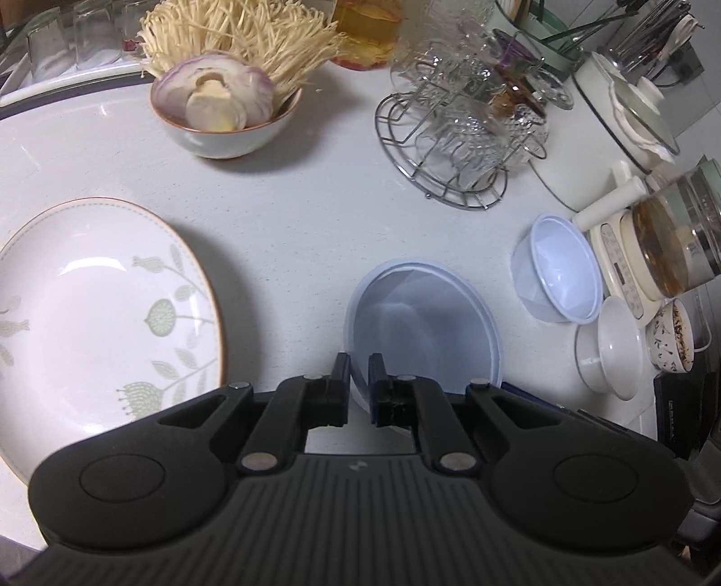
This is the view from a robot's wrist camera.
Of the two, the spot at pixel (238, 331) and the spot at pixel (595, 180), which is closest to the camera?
the spot at pixel (238, 331)

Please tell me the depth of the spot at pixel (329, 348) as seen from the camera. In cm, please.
about 23.2 cm

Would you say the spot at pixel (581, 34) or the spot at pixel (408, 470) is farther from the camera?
the spot at pixel (581, 34)

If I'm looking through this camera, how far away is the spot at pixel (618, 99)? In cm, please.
about 25.1 cm

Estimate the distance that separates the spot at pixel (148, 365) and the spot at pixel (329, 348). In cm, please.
about 12.5 cm

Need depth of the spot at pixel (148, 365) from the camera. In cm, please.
about 17.9 cm

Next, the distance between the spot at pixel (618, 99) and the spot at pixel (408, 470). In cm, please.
about 42.0 cm

